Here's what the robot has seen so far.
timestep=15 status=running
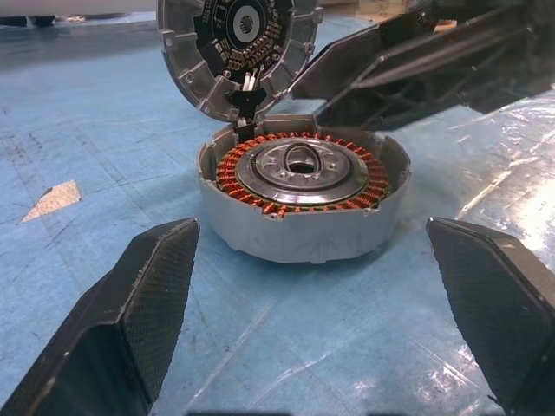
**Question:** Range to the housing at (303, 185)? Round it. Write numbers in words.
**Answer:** fourteen centimetres

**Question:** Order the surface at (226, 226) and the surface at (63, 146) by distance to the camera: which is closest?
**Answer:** the surface at (226, 226)

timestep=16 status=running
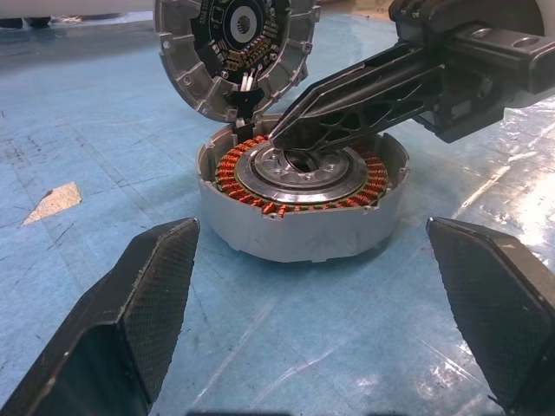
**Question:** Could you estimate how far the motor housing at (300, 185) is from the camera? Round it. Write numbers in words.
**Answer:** fourteen centimetres

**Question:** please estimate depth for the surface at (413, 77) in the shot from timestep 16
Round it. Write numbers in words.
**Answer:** thirteen centimetres

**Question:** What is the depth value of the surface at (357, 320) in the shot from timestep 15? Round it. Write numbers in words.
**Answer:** twelve centimetres

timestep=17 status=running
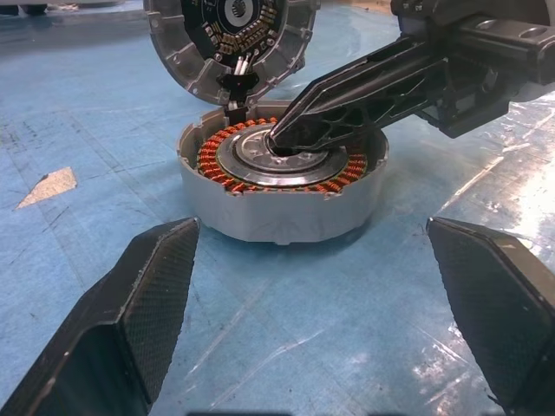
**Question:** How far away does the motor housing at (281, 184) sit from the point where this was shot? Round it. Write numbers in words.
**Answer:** fourteen centimetres

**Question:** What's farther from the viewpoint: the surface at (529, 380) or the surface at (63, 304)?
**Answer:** the surface at (63, 304)

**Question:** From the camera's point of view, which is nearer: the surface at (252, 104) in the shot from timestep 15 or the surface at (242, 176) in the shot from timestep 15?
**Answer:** the surface at (242, 176) in the shot from timestep 15

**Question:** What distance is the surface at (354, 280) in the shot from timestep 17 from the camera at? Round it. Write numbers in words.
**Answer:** thirteen centimetres

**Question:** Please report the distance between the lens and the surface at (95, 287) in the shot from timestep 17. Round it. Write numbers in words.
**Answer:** seven centimetres

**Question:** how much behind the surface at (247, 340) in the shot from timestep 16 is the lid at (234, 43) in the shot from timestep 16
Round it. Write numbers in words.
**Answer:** five centimetres

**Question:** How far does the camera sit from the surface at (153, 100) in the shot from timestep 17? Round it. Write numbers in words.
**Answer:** twenty-seven centimetres

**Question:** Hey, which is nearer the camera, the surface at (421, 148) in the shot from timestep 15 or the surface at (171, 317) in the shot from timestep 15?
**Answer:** the surface at (171, 317) in the shot from timestep 15

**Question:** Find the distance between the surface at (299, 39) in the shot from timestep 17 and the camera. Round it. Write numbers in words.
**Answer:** nineteen centimetres

